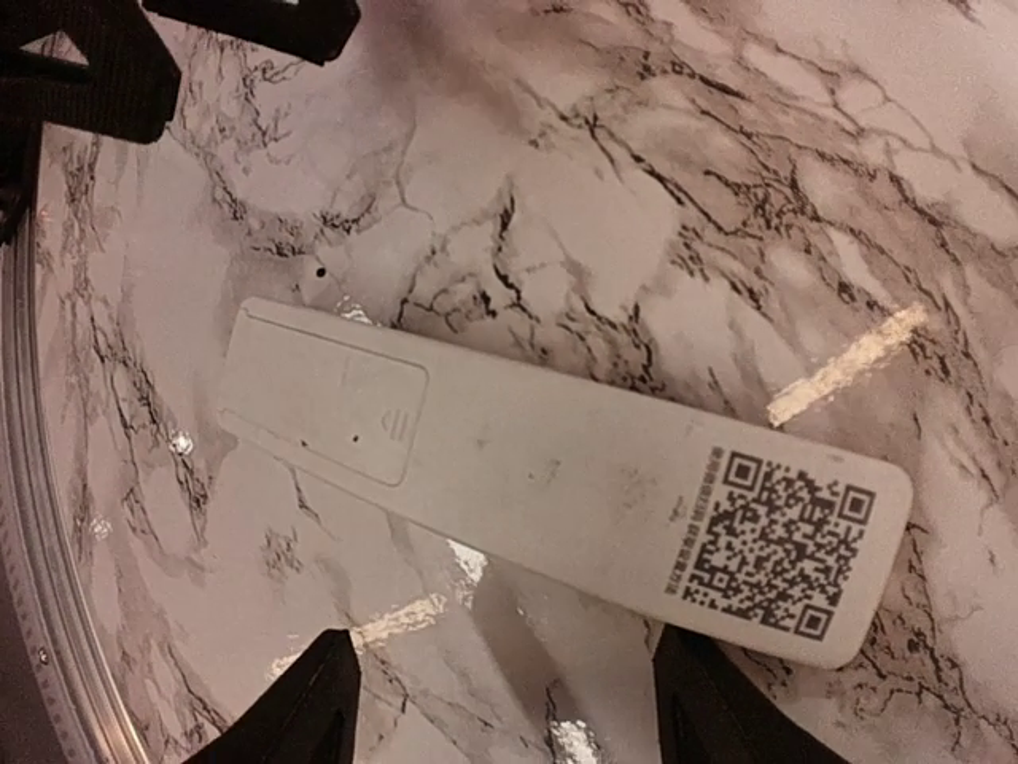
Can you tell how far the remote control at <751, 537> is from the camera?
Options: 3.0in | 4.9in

3.0in

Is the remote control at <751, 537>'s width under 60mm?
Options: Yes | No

Yes

